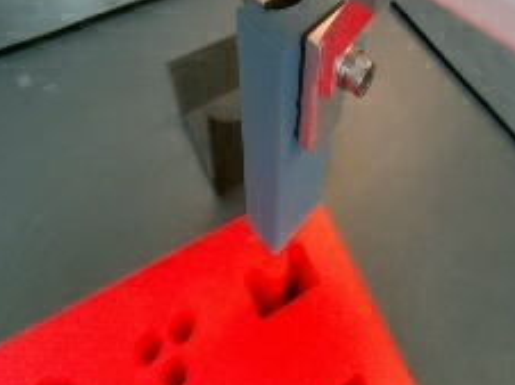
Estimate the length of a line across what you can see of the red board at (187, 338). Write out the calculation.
True size ≈ 22.1 cm
Edge pixels: (17, 338), (390, 338)
Size in the image = 390 - 17 = 373 px
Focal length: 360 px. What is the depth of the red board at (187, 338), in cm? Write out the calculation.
Distance = focal length * true size / size in the image = 360 * 22.1 / 373 = 21.3 cm
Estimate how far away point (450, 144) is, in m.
0.357
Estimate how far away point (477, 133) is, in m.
0.366
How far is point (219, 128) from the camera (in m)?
0.268
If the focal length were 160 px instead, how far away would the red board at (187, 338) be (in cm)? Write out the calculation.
Distance = focal length * true size / size in the image = 160 * 22.1 / 373 = 9.5 cm
